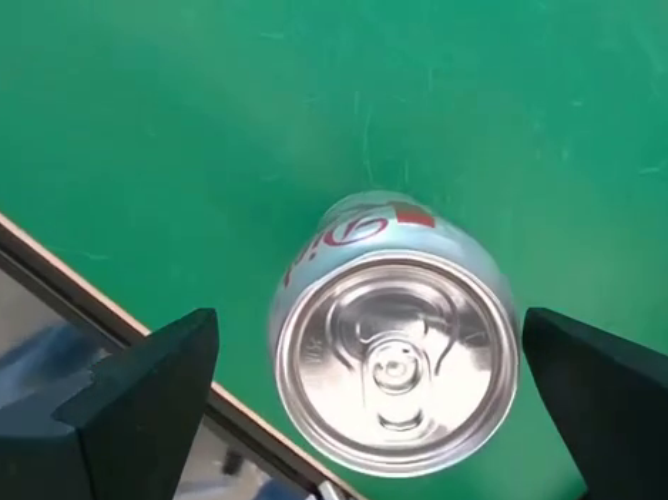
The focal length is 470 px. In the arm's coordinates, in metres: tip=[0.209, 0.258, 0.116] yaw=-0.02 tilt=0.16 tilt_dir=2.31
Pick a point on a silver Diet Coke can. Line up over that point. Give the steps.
Silver Diet Coke can: at (395, 361)
Where the gripper would land: (383, 334)
Gap right in the picture ≈ 0.002 m
Gap up in the picture ≈ -0.006 m
Picture right, in the arm's axes = (cos(yaw), sin(yaw)) = (cos(-0.02), sin(-0.02)) = (1.000, -0.020)
Picture up, in the arm's axes = (-sin(yaw), cos(yaw)) = (0.020, 1.000)
Move = gap right * picture right + gap up * picture up = 0.002 * (1.000, -0.020) + (-0.006) * (0.020, 1.000) = (0.002, -0.006) m
New position = tip + move = (0.209, 0.258) + (0.002, -0.006) = (0.211, 0.252) m
Distance to move = sqrt(0.002^2 + (-0.006)^2) = 0.006 m
Already lined up (within 0.02 m)? 0.006 < 0.02, so yes
